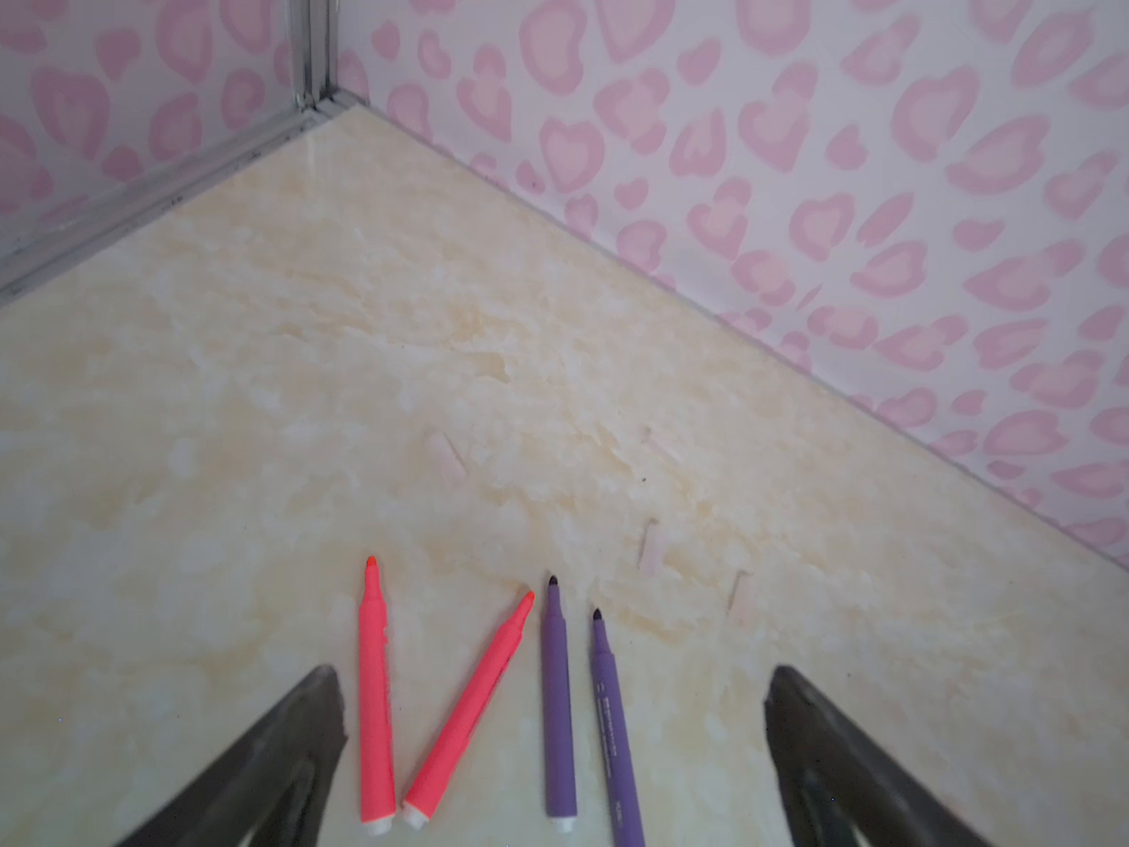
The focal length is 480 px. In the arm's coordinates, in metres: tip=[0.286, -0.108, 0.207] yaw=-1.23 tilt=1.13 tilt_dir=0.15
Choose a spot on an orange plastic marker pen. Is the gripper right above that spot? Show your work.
Orange plastic marker pen: at (437, 771)
Spot straight below the gripper: (399, 756)
Error right in the picture ≈ 0.017 m
Error up in the picture ≈ -0.006 m
Picture right, in the arm's axes = (cos(yaw), sin(yaw)) = (cos(-1.23), sin(-1.23)) = (0.334, -0.942)
Picture up, in the arm's axes = (-sin(yaw), cos(yaw)) = (0.942, 0.334)
Move = error right × picture right + error up × picture up = 0.017 × (0.334, -0.942) + (-0.006) × (0.942, 0.334) = (0.000, -0.018) m
New position = tip + move = (0.286, -0.108) + (0.000, -0.018) = (0.286, -0.126) m
Distance to move = √(0.000² + (-0.018)²) = 0.018 m
Lined up (within 0.02 m)? 0.018 < 0.02, so yes
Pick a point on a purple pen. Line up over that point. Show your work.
Purple pen: at (625, 813)
Spot straight below the gripper: (399, 756)
Error right in the picture ≈ 0.120 m
Error up in the picture ≈ -0.023 m
Picture right, in the arm's axes = (cos(yaw), sin(yaw)) = (cos(-1.23), sin(-1.23)) = (0.334, -0.942)
Picture up, in the arm's axes = (-sin(yaw), cos(yaw)) = (0.942, 0.334)
Move = error right × picture right + error up × picture up = 0.120 × (0.334, -0.942) + (-0.023) × (0.942, 0.334) = (0.018, -0.121) m
New position = tip + move = (0.286, -0.108) + (0.018, -0.121) = (0.304, -0.229) m
Distance to move = √(0.018² + (-0.121)²) = 0.122 m
Lined up already (within 0.02 m)? 0.122 ≥ 0.02, so no
